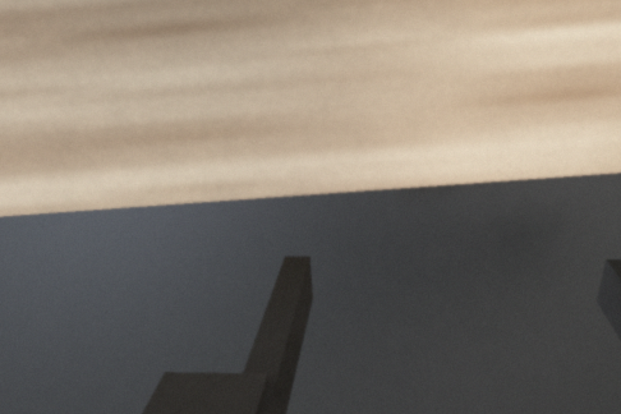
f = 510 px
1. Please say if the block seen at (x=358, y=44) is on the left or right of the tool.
left
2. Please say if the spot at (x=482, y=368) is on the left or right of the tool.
right
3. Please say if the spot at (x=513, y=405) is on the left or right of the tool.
right
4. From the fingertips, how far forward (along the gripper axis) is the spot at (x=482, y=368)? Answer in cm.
3.4
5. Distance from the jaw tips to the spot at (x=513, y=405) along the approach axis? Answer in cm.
3.4
